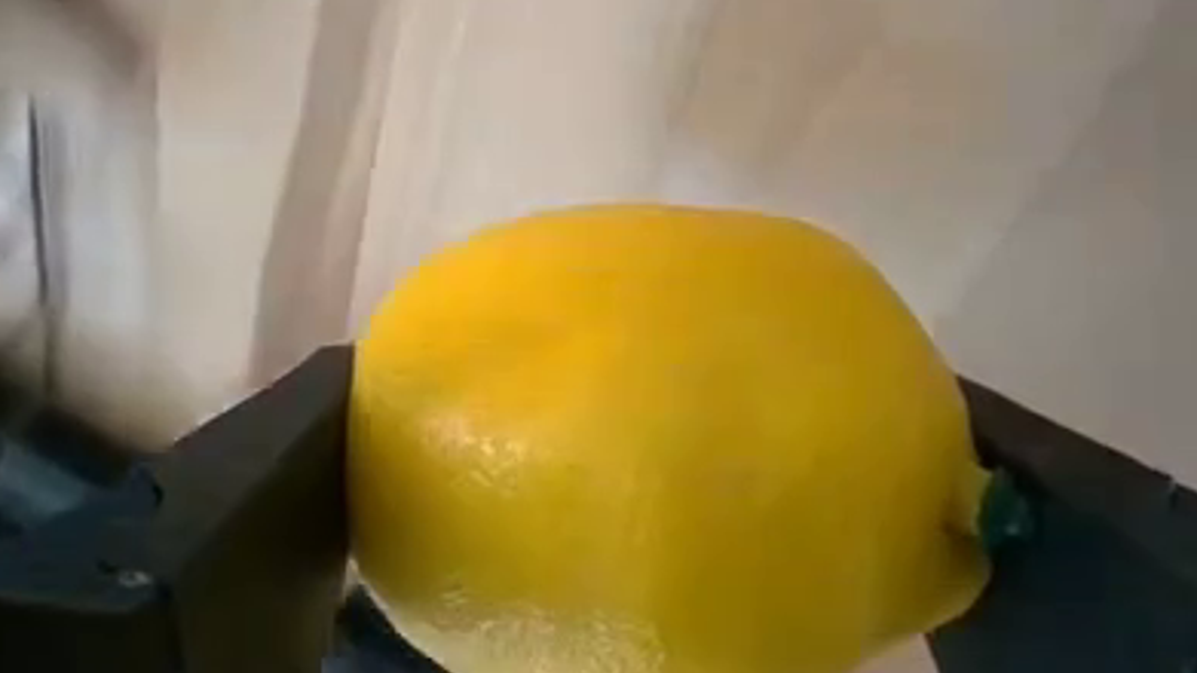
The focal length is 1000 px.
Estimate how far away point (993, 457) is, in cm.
8.2
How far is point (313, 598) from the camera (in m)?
0.085
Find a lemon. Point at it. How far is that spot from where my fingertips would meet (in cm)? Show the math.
Where the fingertips would meet: pixel (618, 412), depth ≈ 11.0 cm
Lemon: pixel (665, 469), depth ≈ 7.8 cm
Forward = object depth - fingertip depth = 7.8 - 11.0 = -3.2 cm
Right of the fingertips ≈ 0.1 cm
Down from the fingertips ≈ -0.1 cm
Total distance = sqrt(forward^2 + right^2 + down^2) = sqrt((-3.2)^2 + 0.1^2 + (-0.1)^2) = 3.2 cm
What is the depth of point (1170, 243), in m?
0.123
